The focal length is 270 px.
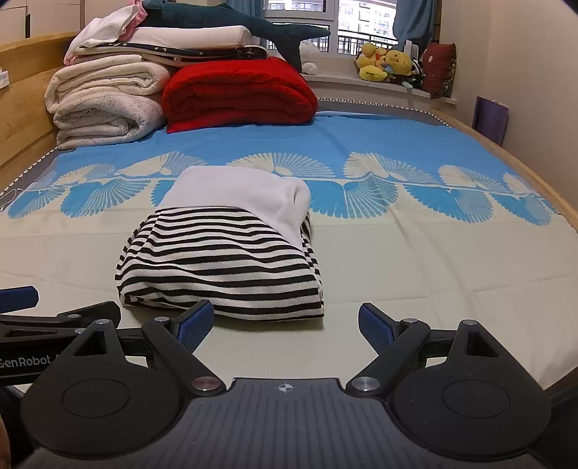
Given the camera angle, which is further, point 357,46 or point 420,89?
point 357,46

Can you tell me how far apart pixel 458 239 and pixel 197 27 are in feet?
3.879

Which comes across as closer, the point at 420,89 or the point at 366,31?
the point at 420,89

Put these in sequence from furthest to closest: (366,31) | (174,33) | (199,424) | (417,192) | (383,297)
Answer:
1. (366,31)
2. (174,33)
3. (417,192)
4. (383,297)
5. (199,424)

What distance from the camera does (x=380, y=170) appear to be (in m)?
0.654

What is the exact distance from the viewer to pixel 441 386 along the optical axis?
0.050 metres

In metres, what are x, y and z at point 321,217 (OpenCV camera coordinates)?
(0.061, -0.044, 0.484)

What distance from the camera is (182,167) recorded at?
646 mm

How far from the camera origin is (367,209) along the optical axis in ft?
1.672

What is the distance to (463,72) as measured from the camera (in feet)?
3.659

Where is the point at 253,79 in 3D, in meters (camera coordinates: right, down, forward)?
(-0.117, -0.556, 0.800)

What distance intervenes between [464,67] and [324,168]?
135.8 centimetres

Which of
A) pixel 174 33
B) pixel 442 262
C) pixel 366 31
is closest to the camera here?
pixel 442 262

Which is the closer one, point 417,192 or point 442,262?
point 442,262

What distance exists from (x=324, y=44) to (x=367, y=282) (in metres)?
2.237

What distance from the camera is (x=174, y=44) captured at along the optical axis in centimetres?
76.6

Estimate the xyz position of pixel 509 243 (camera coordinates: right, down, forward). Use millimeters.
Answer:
(481, 3, 439)

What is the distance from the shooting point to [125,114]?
790 millimetres

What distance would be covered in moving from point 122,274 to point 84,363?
271mm

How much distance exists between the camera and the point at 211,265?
0.296m

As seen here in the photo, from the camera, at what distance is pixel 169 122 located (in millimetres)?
901

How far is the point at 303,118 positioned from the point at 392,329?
98.4 cm

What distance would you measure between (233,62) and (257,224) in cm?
80.0
